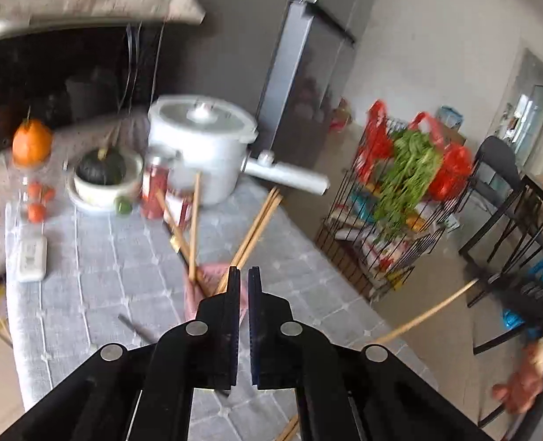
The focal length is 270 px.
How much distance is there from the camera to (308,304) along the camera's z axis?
470 mm

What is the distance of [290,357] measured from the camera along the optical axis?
0.246ft

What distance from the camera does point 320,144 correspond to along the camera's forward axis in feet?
4.687

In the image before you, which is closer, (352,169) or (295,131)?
(352,169)

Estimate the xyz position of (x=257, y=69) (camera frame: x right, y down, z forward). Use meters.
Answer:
(-0.031, -0.409, 0.657)

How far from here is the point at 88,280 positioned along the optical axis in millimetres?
356

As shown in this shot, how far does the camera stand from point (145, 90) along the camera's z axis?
59.7 cm

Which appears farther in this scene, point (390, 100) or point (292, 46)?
point (390, 100)

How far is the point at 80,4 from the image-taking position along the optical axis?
0.283m

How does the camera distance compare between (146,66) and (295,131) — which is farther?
(295,131)

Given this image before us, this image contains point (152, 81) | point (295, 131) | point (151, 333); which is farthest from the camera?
point (295, 131)

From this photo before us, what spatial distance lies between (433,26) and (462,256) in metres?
2.155

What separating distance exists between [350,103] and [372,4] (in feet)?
5.546

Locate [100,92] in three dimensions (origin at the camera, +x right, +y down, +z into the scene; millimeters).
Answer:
(-390, -295, 485)

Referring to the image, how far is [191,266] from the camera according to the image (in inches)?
12.69

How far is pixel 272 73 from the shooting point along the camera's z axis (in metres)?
0.646

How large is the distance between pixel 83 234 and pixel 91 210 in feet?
0.168

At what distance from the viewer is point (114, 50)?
17.48 inches

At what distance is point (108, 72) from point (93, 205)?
12.42 inches

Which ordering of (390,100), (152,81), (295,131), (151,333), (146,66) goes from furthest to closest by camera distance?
(390,100) → (295,131) → (152,81) → (146,66) → (151,333)

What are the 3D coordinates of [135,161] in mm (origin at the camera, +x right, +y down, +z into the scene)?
(-282, -122, 507)

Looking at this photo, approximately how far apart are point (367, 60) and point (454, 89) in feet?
3.160

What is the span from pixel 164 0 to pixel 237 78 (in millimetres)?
311
